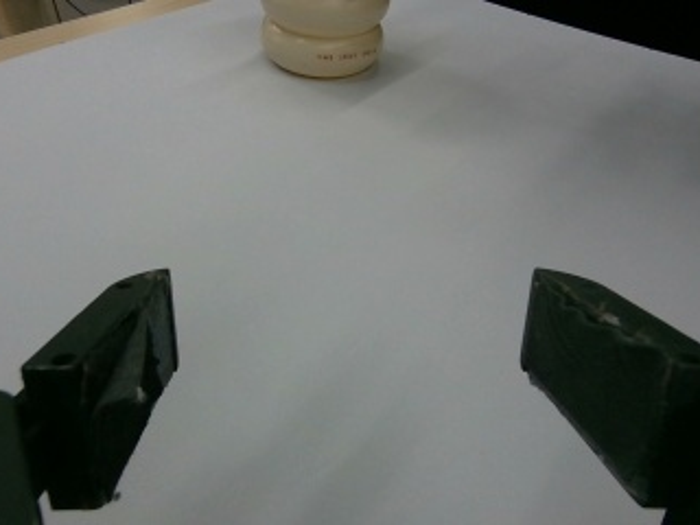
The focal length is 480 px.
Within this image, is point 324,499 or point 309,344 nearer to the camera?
point 324,499

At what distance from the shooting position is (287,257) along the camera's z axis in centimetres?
24.8

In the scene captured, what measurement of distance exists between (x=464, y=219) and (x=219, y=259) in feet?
0.469

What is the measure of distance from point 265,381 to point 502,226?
0.167 metres

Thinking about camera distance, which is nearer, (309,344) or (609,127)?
(309,344)

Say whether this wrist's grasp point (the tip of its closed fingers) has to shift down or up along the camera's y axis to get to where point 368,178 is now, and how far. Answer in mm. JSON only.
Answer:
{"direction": "up", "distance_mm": 61}

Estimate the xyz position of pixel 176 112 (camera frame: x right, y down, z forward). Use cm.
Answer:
(-12.5, -10.8, 33.2)

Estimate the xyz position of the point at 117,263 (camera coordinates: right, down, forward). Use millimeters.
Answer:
(-118, 0, 231)

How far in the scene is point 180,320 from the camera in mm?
213

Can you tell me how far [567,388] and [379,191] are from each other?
21.8 centimetres

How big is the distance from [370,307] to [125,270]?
4.85 inches

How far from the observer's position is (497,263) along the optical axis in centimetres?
26.3

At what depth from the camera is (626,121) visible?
0.389 metres

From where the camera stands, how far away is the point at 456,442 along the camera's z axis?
0.191 metres

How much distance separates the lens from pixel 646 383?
0.232 feet

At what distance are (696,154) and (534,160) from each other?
0.129 m

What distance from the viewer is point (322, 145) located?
0.322 metres

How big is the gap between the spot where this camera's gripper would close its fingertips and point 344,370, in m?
0.100

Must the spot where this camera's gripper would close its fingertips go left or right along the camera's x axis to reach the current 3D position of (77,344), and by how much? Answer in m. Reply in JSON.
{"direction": "left", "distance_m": 0.041}

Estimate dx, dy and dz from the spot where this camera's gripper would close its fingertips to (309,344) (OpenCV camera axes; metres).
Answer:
(-0.019, 0.029, 0.099)

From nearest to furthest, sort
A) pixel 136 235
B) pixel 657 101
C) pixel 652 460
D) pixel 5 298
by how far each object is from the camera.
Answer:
pixel 652 460
pixel 5 298
pixel 136 235
pixel 657 101

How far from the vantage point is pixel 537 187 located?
0.316m

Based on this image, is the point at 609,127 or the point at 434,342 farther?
the point at 609,127

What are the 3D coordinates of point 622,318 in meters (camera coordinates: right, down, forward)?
(0.043, 0.009, 0.079)

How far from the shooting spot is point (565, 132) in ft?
1.204

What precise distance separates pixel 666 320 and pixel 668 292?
23 millimetres

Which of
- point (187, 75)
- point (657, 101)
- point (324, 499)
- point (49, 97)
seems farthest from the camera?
point (657, 101)
